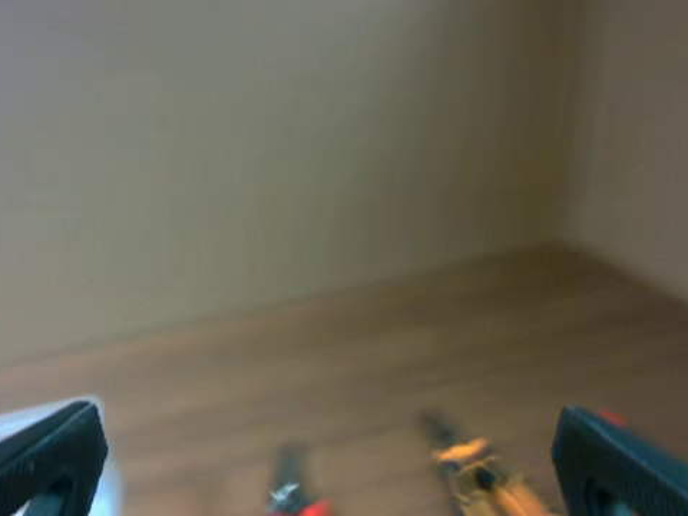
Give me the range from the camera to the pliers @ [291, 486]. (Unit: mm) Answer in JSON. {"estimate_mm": 395}
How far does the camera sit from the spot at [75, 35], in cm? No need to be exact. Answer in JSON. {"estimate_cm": 50}
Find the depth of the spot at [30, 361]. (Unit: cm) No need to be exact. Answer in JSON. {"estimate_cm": 62}
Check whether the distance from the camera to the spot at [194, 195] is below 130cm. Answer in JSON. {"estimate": true}
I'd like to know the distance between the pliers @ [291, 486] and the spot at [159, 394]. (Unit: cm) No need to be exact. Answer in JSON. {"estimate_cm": 22}
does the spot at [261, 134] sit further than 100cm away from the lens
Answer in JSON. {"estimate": false}
